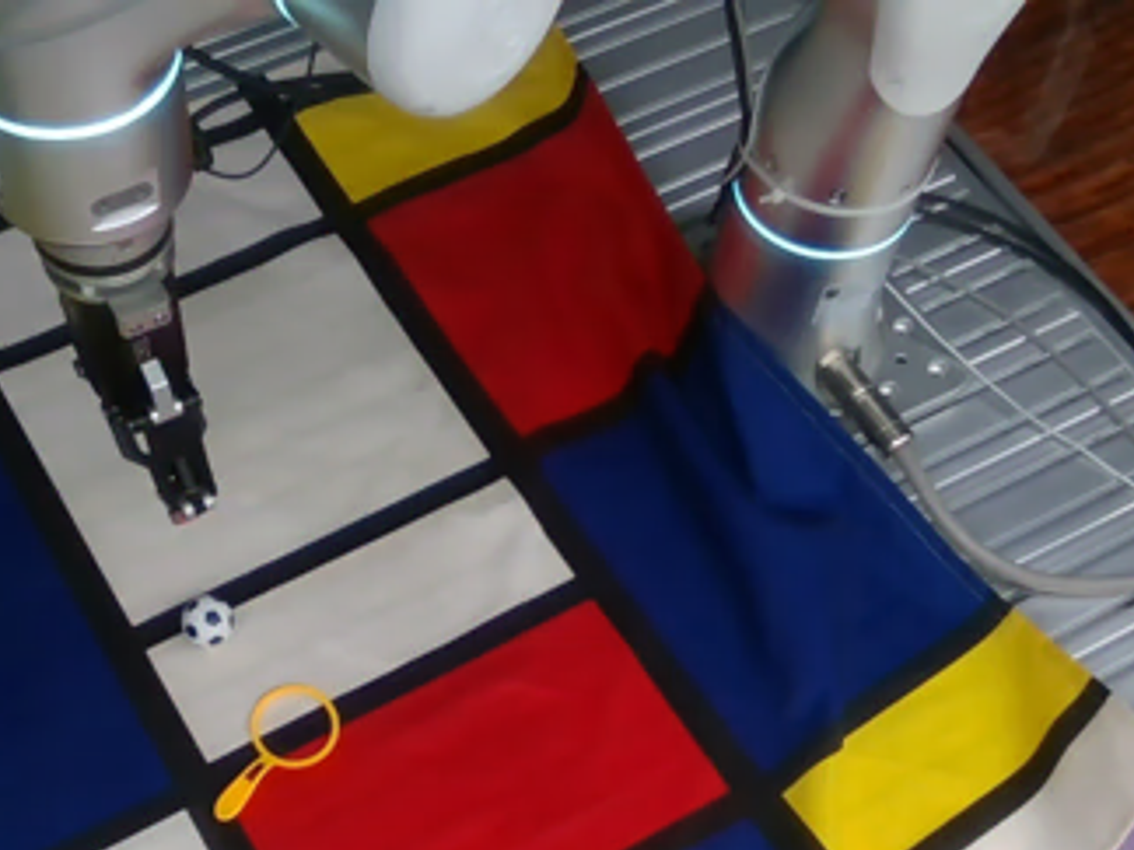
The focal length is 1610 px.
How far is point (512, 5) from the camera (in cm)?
62.9
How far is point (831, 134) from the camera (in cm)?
99.3
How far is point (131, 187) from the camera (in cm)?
71.9
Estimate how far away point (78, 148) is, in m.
0.688
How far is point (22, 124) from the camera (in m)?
0.675
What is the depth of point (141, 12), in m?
0.646
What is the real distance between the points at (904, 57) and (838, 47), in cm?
4.7
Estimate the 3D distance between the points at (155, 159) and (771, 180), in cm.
49.1
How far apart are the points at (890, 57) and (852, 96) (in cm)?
4.6
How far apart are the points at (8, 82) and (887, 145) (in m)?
0.571
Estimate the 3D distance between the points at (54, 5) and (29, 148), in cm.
9.0
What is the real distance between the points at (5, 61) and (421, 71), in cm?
16.7
